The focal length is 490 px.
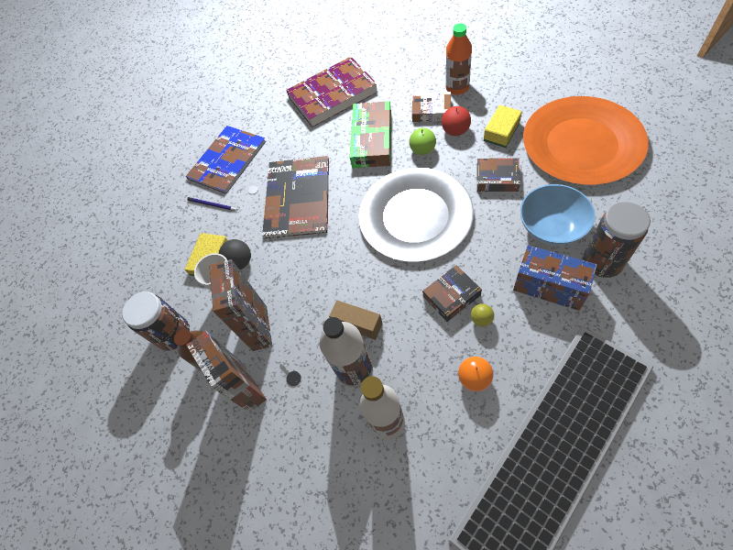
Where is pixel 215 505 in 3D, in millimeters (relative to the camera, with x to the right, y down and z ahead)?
(-258, 395, 832)

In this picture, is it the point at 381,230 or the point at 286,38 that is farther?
the point at 286,38

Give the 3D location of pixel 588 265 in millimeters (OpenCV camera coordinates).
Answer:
(398, -17, 871)

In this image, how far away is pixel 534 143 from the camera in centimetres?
109.3

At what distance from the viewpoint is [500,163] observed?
3.484ft

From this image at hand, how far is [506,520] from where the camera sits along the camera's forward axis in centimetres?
75.0

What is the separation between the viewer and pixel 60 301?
107.9 centimetres

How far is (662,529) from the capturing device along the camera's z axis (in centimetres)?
73.1

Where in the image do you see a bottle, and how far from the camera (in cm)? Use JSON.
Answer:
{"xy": [458, 60], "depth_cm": 112.9}

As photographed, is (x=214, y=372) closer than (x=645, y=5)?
Yes

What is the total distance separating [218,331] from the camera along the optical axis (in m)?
0.990

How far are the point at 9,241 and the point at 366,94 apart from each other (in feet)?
3.113

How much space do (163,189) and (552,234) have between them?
0.912 m

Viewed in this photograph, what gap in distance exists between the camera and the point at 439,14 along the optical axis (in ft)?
4.505

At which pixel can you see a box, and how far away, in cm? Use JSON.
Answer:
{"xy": [555, 278], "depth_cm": 86.8}

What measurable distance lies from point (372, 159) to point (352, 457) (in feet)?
2.118

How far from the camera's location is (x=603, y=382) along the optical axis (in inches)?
32.53

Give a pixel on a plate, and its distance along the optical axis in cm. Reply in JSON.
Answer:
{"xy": [416, 214], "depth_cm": 105.6}

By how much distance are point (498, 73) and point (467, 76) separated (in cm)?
10.8

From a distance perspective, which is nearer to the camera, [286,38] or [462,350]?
[462,350]
